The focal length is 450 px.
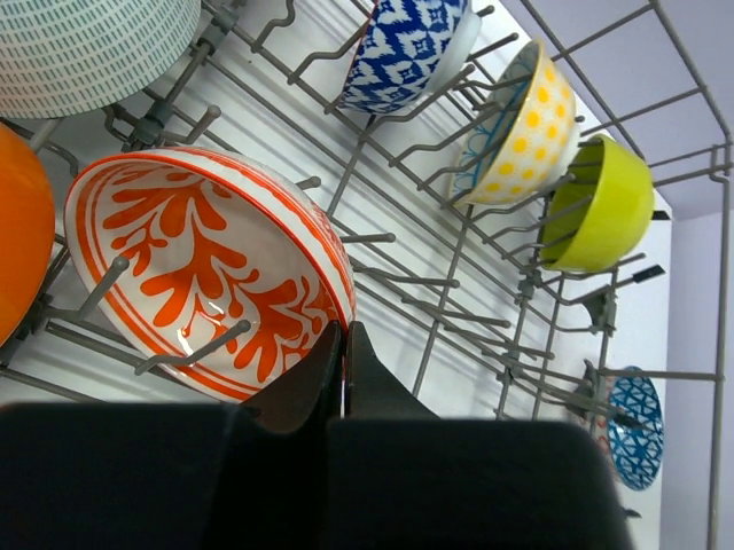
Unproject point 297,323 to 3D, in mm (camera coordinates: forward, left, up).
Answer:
(183, 27, -19)

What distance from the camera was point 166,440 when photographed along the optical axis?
3.2cm

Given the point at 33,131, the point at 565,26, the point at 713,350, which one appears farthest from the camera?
the point at 713,350

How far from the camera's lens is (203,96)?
276 millimetres

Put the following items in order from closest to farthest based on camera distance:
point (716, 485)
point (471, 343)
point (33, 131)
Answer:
point (33, 131), point (716, 485), point (471, 343)

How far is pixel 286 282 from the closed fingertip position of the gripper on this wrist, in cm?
4.4

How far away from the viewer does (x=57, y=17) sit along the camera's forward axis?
143mm

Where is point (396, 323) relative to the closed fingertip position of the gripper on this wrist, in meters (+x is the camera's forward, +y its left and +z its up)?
(0.194, -0.029, -0.017)

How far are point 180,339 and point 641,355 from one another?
59.5cm

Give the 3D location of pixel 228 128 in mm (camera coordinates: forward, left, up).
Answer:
(284, 87, 95)

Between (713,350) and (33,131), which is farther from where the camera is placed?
(713,350)

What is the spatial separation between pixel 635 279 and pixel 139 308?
376 millimetres

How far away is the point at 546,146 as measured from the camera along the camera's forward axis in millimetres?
284

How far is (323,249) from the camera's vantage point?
140 mm

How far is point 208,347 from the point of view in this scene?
0.593 feet

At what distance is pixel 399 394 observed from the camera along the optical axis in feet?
0.284

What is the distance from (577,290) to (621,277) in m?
0.110

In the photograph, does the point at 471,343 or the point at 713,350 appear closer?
the point at 471,343

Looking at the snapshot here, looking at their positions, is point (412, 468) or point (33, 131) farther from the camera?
point (33, 131)

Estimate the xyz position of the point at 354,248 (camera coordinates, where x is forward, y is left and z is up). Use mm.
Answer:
(329, 8, 22)

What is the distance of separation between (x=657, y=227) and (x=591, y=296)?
1.194 feet

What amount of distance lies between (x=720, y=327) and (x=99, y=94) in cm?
39.9

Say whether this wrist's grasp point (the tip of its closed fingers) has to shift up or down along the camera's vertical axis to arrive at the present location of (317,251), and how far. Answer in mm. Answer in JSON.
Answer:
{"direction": "up", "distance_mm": 26}

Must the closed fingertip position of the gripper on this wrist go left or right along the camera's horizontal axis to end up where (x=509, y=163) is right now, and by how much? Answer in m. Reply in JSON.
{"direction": "right", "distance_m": 0.097}

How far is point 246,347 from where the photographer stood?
18.9 centimetres

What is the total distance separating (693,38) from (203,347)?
1.918ft

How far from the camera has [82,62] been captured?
0.500 ft
